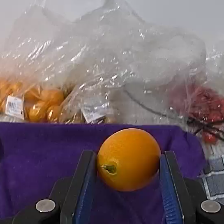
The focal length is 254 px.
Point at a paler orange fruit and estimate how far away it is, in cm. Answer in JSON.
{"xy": [130, 160], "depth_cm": 11.1}
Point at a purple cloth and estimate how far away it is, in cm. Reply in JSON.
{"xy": [41, 164], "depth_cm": 36.7}
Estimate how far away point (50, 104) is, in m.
0.449
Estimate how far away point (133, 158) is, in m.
0.111
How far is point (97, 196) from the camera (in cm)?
32.2
